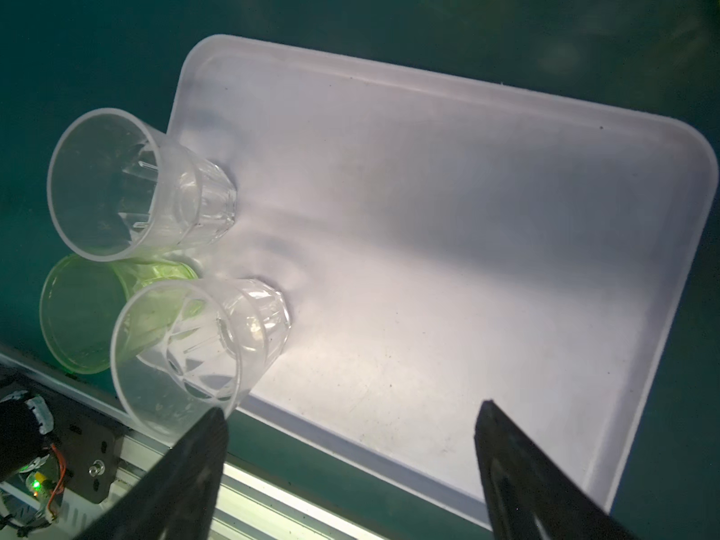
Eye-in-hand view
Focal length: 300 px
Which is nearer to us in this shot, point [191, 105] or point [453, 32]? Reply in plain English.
Weighing point [191, 105] against point [453, 32] for camera distance, the nearer is point [453, 32].
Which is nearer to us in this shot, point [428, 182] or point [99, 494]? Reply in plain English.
Weighing point [428, 182] against point [99, 494] for camera distance, the nearer is point [428, 182].
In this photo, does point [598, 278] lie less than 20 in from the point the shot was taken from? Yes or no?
yes
